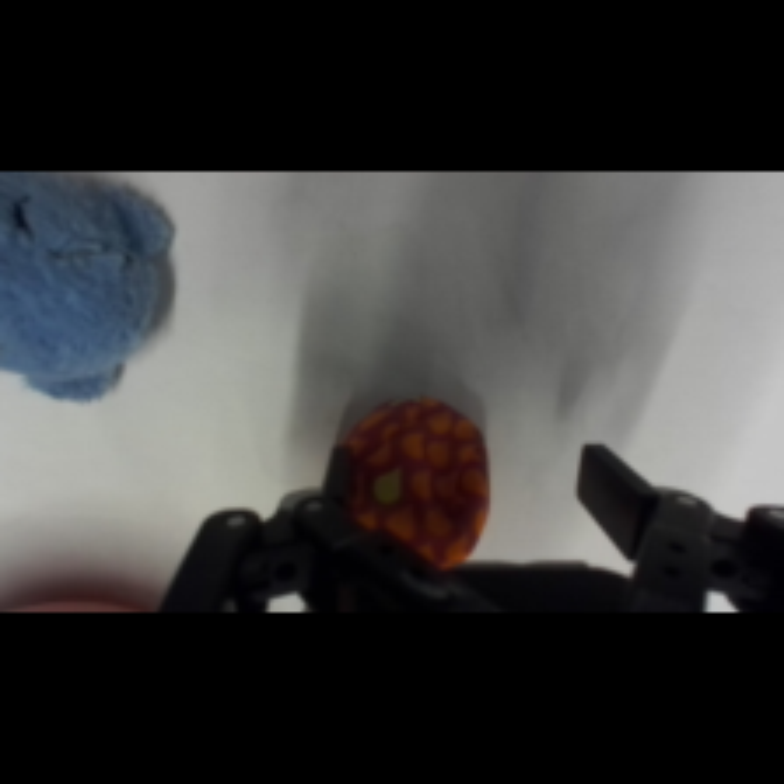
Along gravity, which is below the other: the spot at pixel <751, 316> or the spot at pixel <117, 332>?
The spot at pixel <751, 316>.
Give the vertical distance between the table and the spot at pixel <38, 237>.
3.9 centimetres.
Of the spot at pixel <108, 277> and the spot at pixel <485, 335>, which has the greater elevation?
The spot at pixel <108, 277>.
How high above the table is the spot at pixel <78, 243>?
3.3 centimetres.
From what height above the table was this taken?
17.3 centimetres.
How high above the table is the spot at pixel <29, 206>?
3.6 centimetres.
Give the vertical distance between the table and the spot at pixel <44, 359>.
3.6 centimetres.
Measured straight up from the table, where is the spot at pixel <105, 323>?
3.2 centimetres.
